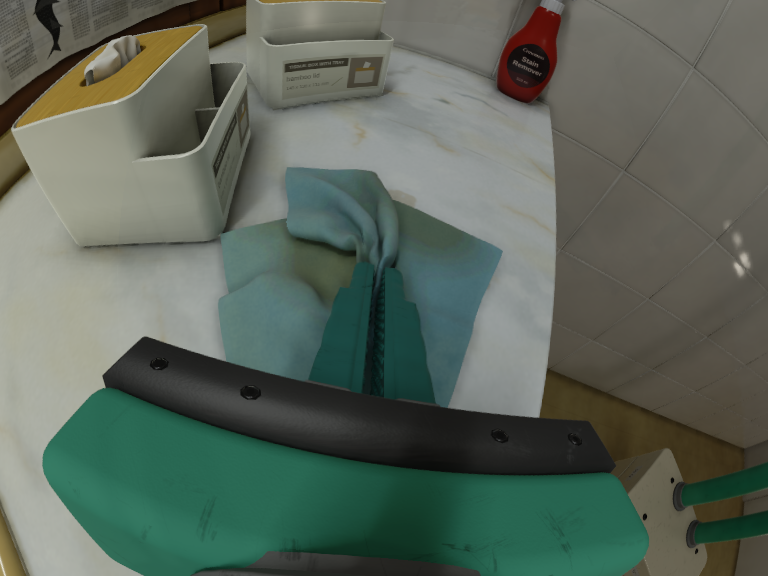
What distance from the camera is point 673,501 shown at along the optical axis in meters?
0.49

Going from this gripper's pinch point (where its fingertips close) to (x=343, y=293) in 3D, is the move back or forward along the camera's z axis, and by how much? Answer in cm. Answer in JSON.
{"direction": "back", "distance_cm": 5.5}

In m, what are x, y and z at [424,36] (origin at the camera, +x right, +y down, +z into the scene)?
(0.070, -0.436, 0.474)

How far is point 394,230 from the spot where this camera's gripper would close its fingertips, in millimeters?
39

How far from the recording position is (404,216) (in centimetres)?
25.7

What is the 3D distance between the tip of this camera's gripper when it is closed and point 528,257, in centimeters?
13.8

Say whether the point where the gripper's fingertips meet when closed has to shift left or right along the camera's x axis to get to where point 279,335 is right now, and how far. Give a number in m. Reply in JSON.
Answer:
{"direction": "left", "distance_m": 0.052}

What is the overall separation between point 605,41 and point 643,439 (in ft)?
4.61

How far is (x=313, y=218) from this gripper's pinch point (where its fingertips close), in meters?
0.06

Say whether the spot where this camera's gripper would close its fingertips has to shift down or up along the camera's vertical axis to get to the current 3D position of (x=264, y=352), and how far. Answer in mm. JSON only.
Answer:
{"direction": "down", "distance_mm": 39}

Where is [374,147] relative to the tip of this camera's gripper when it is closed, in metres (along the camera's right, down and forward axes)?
(-0.004, -0.131, 0.097)

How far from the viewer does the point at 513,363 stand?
0.21 m

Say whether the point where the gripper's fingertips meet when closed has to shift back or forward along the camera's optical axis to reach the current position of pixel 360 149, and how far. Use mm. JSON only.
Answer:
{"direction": "forward", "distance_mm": 91}

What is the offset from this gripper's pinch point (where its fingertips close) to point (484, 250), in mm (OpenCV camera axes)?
(82, -26, 44)

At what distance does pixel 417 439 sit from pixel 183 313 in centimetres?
17.7

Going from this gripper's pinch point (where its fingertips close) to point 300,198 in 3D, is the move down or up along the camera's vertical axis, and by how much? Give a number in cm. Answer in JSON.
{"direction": "up", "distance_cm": 6.5}

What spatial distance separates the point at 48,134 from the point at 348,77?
0.30 meters

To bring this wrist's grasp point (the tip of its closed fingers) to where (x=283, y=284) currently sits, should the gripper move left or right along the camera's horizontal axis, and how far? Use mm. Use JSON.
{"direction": "left", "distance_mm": 52}

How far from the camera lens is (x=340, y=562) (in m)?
0.04

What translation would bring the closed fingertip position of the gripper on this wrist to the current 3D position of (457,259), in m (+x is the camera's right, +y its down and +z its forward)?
(0.059, -0.018, 0.036)
